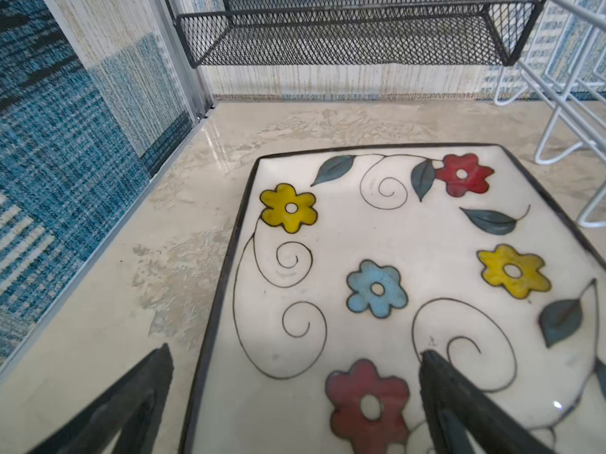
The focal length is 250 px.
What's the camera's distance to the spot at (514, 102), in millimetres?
327 mm
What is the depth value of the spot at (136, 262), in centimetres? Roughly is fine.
22 cm
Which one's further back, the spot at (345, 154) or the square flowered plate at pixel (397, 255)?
the spot at (345, 154)
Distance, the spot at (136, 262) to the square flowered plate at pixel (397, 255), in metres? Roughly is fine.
0.22 m
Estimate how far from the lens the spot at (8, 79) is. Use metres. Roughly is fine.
0.21 m
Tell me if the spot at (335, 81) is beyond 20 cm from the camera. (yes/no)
yes
